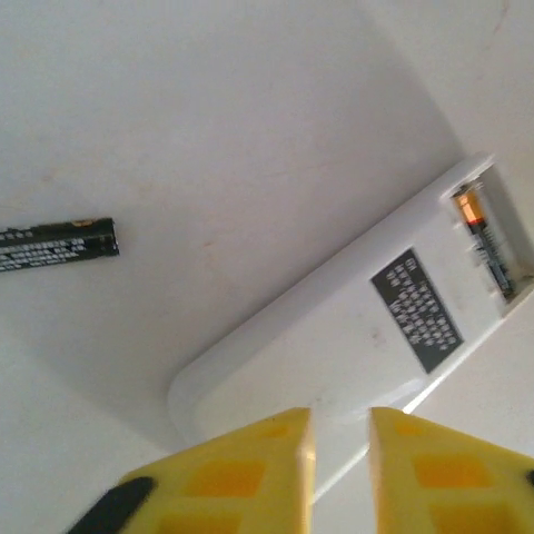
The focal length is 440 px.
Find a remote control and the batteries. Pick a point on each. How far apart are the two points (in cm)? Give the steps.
Remote control: pixel (333, 345), depth ≈ 12.2 cm
Batteries: pixel (482, 234), depth ≈ 14.4 cm
Difference across the image ≈ 5.9 cm
Depth difference = 14.4 − 12.2 = 2.2 cm
Straight-line distance = √(difference across the image² + depth difference²) = √(5.9² + 2.2²) = 6.3 cm
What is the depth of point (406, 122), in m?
0.150
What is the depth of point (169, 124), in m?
0.119
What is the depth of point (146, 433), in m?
0.120
